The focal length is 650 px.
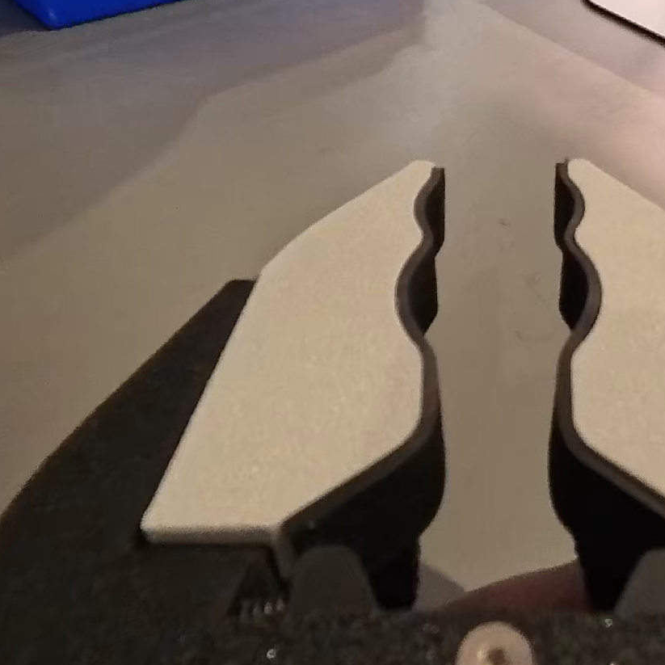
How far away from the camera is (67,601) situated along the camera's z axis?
0.229ft

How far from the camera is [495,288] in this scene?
0.782 feet

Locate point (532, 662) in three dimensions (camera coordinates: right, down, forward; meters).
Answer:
(0.016, 0.025, 0.053)

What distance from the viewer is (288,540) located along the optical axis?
6.9cm

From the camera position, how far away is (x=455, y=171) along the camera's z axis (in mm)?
281

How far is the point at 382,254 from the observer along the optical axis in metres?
0.099

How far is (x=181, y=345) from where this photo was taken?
0.092 meters

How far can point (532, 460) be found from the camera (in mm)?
196

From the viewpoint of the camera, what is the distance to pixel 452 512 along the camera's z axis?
18.9 centimetres

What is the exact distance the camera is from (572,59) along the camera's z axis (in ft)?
1.139
